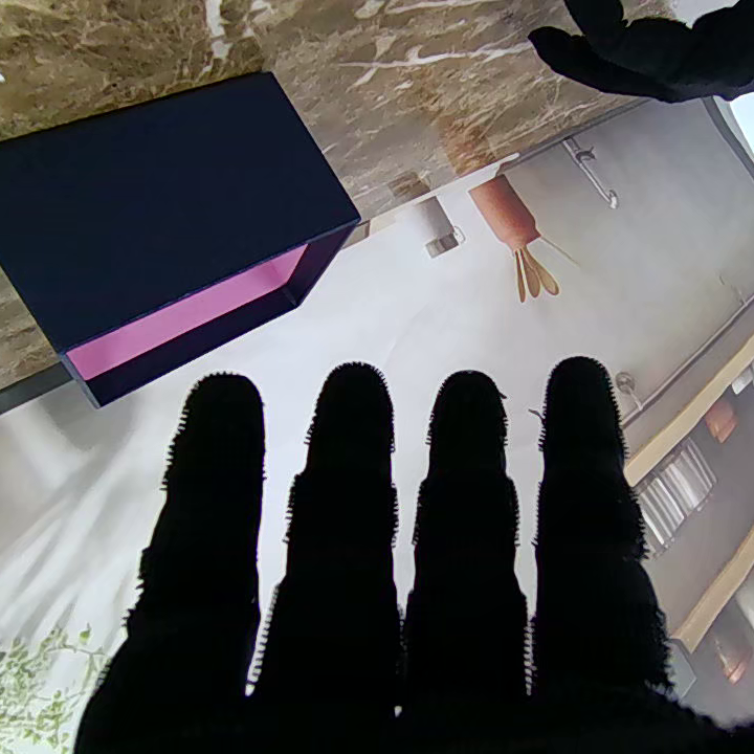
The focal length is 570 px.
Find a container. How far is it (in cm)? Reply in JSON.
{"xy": [145, 200], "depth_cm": 20.9}
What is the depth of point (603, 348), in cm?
79.1
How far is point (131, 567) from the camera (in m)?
0.511
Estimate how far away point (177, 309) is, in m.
0.293
